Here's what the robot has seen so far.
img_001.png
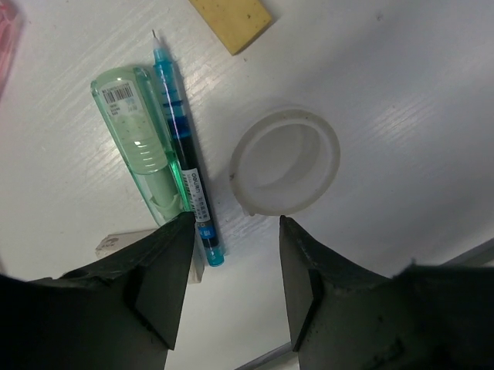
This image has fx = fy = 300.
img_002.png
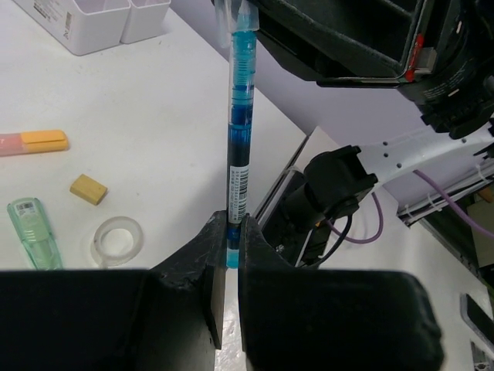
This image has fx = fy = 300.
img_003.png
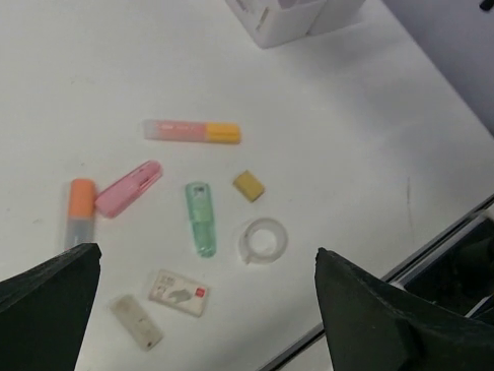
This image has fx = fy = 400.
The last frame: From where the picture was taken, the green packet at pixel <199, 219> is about 43 cm away.
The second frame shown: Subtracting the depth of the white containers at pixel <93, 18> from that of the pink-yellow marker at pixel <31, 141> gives -8 cm.
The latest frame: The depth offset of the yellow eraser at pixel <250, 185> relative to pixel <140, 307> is 9 cm.
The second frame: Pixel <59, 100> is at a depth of 39 cm.
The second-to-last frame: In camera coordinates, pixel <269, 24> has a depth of 12 cm.
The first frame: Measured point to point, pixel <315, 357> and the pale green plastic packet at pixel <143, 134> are 11 cm apart.
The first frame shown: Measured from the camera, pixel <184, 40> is 14 cm away.
